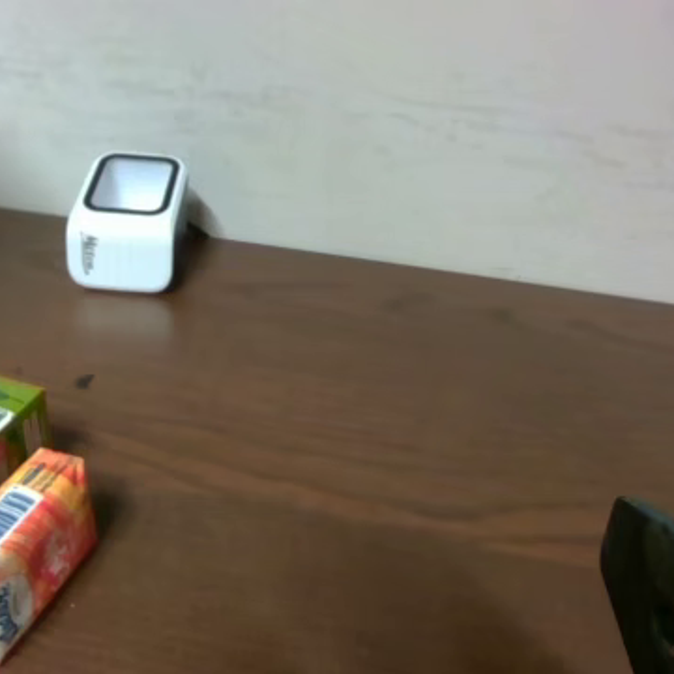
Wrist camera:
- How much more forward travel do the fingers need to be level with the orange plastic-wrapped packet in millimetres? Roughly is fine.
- 118 mm
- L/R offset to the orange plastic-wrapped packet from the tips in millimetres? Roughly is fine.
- 101 mm left
